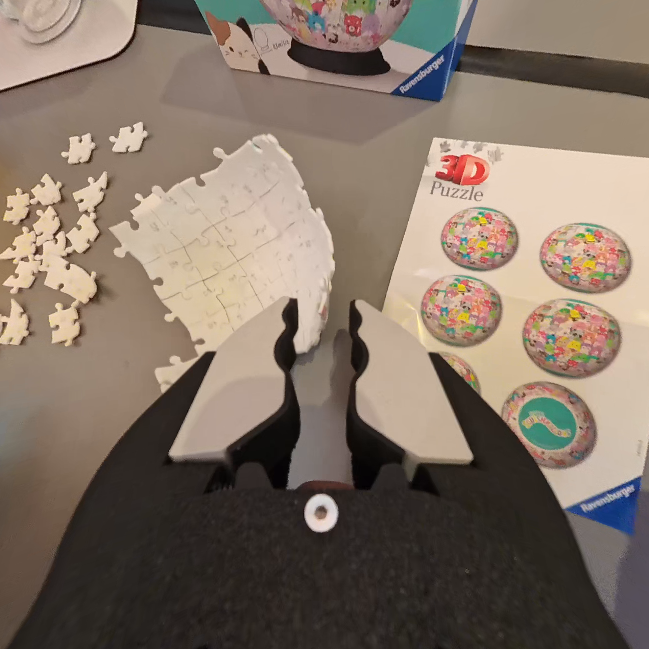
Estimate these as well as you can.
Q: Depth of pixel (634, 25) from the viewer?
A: 17.9cm
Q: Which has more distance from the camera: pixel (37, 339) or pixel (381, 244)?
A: Pixel (37, 339)
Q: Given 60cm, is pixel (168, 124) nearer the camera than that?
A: Yes
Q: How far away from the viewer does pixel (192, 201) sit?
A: 16.3cm
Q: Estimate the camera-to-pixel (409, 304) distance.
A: 17.8cm
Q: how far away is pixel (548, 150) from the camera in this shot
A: 17.8cm
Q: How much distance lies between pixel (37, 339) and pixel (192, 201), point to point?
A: 20.9cm
